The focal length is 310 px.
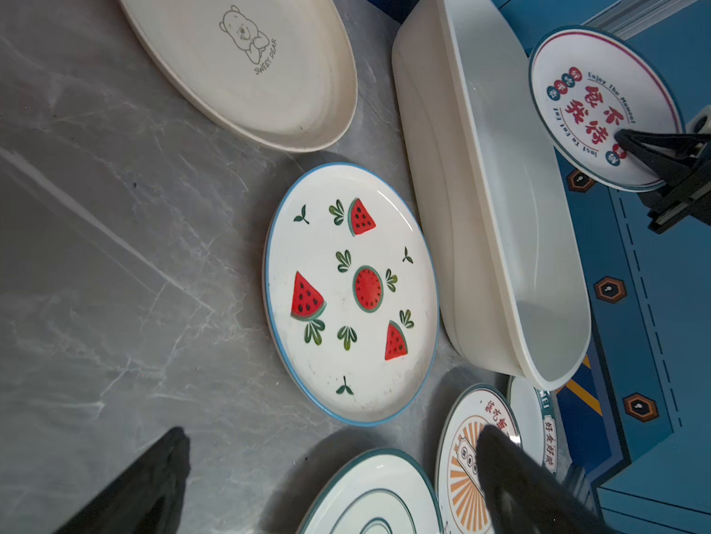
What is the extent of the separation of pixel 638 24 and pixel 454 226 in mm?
524

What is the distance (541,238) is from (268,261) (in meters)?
0.517

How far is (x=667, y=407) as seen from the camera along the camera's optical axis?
1.855ft

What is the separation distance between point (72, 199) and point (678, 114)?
1.941 ft

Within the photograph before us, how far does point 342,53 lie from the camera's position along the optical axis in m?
0.301

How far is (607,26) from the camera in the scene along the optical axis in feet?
1.825

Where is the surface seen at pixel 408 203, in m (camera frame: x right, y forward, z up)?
(0.061, 0.378, 0.071)

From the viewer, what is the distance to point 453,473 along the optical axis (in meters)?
0.339

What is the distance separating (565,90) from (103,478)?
513mm

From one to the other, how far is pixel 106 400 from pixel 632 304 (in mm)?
748

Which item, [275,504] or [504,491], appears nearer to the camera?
[504,491]

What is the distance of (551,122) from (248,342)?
1.224 feet

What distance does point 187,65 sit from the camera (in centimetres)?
20.5

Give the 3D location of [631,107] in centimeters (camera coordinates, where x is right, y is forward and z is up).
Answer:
(32.3, 39.2, 17.6)

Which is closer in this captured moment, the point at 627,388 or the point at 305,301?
the point at 305,301

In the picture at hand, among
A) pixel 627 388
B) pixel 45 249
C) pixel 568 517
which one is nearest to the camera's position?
pixel 568 517

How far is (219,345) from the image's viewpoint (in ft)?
0.630

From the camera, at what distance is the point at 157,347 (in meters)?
0.168

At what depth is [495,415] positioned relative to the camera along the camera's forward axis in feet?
1.325

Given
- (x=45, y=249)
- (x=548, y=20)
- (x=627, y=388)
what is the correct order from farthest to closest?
(x=627, y=388)
(x=548, y=20)
(x=45, y=249)

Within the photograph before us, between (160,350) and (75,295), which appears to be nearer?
(75,295)

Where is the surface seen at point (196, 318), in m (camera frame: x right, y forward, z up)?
(-0.098, 0.185, -0.030)

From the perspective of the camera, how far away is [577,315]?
0.509 meters
